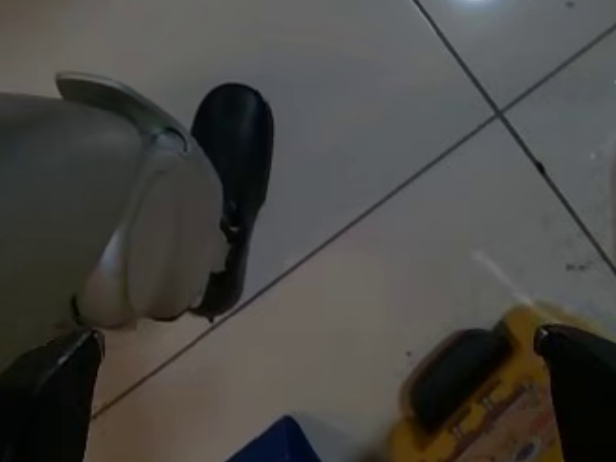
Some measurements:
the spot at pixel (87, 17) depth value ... 61.1 cm
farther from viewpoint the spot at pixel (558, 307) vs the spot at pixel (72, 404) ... The spot at pixel (558, 307)
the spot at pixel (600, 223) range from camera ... 62.5 cm
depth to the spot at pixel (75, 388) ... 10.1 cm
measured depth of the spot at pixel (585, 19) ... 60.8 cm
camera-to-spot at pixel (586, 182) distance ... 62.3 cm
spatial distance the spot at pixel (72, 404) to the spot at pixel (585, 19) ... 59.7 cm
